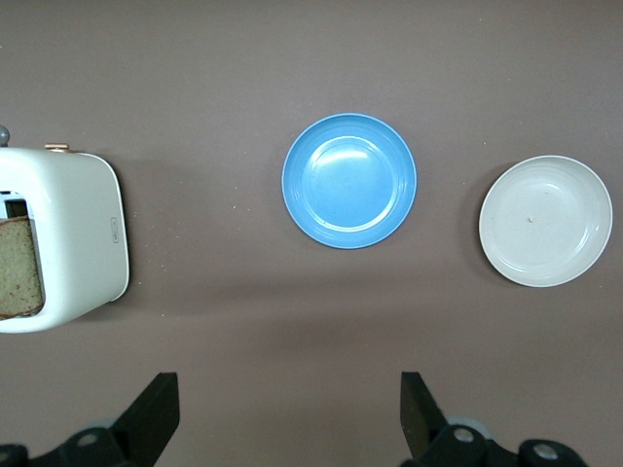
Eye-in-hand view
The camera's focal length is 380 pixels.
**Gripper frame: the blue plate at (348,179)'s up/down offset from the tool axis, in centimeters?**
11.4 up

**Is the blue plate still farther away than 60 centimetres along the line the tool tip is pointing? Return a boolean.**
false

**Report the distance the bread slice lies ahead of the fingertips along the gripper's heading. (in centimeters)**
26.0

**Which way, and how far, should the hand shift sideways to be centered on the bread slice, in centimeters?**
32.4 to the left

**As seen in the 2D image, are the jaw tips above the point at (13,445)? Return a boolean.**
true

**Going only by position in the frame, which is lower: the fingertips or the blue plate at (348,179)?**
the fingertips

